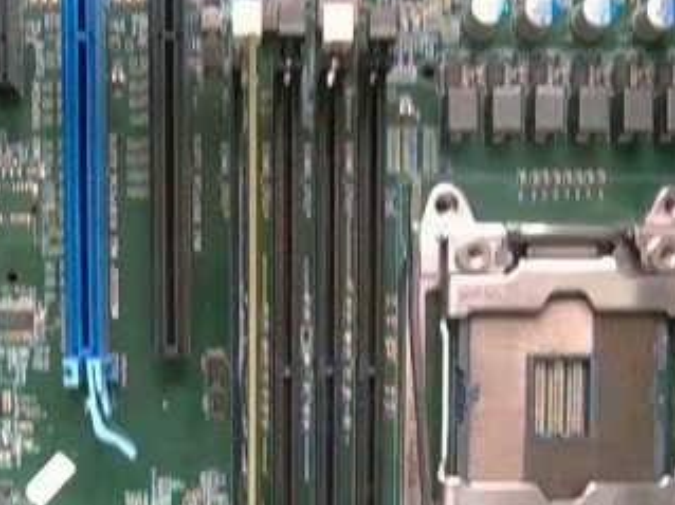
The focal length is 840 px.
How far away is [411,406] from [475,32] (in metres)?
0.093

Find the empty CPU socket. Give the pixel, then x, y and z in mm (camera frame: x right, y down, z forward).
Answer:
(570, 389), at (57, 35, 215)

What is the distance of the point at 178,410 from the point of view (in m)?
0.203

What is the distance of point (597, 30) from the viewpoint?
0.716 feet

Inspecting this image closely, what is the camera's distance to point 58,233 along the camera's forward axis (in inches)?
7.98

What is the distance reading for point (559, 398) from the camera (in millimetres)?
214

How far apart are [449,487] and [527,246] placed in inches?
2.46

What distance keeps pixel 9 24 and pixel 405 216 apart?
107 mm

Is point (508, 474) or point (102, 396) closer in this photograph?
point (102, 396)

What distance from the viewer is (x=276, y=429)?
8.01 inches

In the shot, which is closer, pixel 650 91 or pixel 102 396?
pixel 102 396

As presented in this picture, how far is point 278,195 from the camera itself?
0.684 feet

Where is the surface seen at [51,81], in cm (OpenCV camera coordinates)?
(-7.1, -4.3, 20.5)

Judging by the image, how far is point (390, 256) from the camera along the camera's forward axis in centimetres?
21.3

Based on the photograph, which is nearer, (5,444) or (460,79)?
(5,444)

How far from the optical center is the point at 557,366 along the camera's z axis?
21.4 cm

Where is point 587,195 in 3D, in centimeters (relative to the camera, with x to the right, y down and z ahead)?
(6.1, -1.3, 22.1)

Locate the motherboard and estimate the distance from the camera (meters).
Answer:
(26, 227), 0.202 meters
